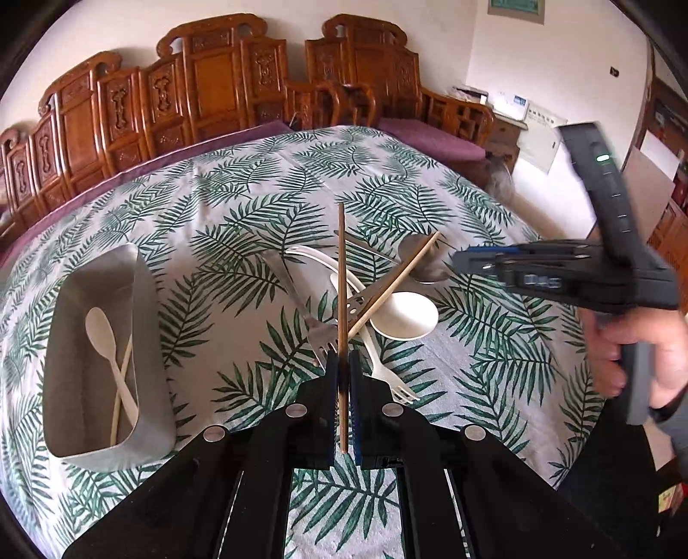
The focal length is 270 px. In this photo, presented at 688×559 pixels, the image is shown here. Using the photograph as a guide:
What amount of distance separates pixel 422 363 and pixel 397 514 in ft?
0.405

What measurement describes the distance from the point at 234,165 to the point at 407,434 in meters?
0.529

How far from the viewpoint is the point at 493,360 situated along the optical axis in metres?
0.210

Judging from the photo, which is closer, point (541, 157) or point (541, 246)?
point (541, 246)

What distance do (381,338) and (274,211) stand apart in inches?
8.90

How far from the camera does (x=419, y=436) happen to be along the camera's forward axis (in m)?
0.068

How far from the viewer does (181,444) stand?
146mm

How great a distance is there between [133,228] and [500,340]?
1.684 ft

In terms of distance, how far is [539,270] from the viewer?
11.4 cm

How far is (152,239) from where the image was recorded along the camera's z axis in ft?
0.961

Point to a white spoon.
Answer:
(103,336)

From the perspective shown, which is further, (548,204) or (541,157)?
(548,204)

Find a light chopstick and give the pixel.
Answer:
(116, 413)

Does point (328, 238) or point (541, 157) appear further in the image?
point (541, 157)

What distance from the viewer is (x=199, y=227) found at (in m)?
0.309

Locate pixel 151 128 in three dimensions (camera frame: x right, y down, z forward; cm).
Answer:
(-84.3, -72.0, 76.0)

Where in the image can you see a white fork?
(387,379)

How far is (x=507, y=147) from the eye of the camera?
4.059 feet

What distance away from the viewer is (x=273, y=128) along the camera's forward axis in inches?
37.44

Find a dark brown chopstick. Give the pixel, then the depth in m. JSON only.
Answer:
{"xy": [341, 275], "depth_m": 0.155}

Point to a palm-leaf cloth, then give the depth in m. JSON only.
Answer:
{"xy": [241, 181], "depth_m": 0.397}

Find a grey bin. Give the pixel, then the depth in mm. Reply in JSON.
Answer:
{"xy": [146, 344], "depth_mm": 163}

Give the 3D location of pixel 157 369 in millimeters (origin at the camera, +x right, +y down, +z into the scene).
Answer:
(-148, 61, 166)
